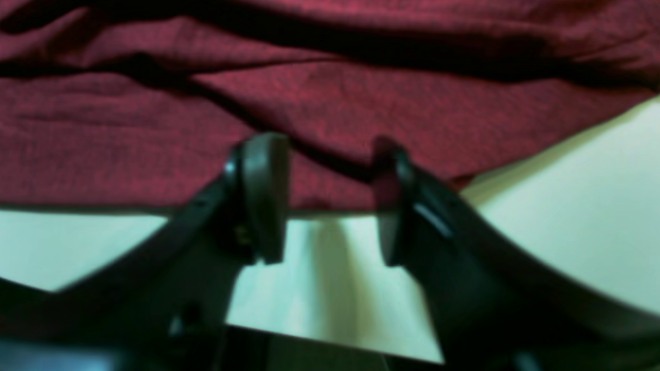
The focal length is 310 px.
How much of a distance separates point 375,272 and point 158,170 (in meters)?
0.11

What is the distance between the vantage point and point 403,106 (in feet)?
0.48

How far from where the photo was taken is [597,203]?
14.0 cm

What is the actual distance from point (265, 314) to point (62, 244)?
0.323 ft

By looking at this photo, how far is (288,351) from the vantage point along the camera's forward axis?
5.31 inches

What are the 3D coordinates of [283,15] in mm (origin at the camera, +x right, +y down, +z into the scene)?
(-22, -78, 139)

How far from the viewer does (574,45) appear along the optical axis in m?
0.14

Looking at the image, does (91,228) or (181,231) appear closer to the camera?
(181,231)

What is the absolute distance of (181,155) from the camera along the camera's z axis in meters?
0.15

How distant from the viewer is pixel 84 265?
0.14 m

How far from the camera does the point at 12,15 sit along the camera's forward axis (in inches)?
5.59

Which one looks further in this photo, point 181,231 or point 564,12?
point 564,12

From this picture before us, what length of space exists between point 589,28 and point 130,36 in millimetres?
220

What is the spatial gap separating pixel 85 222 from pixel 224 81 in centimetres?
9.2

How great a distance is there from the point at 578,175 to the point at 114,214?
0.711 ft

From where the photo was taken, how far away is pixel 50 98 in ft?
0.48

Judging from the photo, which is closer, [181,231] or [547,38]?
[181,231]

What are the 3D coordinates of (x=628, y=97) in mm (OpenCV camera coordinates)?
(148, -44, 150)

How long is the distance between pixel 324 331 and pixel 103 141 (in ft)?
0.45

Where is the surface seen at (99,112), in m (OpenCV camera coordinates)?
(-0.112, -0.036, 0.147)

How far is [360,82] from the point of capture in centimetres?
14.8
